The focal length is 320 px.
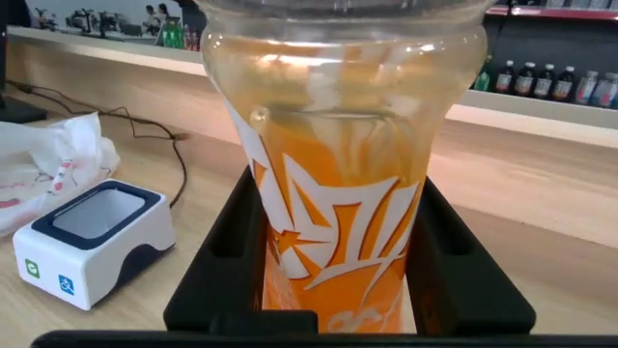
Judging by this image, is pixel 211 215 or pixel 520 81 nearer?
pixel 211 215

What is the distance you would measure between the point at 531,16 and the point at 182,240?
1851 mm

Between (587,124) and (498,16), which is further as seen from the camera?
(498,16)

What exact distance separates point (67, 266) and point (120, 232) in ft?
0.147

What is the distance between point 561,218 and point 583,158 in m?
0.088

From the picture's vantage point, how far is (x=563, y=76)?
1381 mm

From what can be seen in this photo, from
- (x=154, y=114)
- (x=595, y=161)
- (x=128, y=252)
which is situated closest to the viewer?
(x=128, y=252)

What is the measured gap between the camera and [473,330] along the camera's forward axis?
65mm

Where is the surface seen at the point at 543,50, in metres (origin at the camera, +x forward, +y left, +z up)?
(1.521, -1.149, 0.607)

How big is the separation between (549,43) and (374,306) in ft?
6.325

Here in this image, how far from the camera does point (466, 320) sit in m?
0.064

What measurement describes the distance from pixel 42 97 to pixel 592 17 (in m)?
2.027

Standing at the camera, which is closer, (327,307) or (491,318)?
(491,318)

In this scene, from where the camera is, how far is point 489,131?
0.402 meters

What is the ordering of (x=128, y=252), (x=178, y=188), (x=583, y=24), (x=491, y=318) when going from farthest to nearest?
(x=583, y=24)
(x=178, y=188)
(x=128, y=252)
(x=491, y=318)

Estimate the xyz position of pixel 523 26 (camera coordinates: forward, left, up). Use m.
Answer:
(1.518, -1.052, 0.724)

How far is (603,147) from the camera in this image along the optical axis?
0.357m

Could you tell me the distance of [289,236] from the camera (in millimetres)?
84

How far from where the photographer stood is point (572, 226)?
409mm

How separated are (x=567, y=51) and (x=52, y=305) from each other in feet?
6.605

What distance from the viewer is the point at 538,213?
42.0cm

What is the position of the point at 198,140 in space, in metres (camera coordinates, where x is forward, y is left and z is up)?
(0.646, 0.223, 0.071)

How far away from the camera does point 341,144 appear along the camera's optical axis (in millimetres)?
68
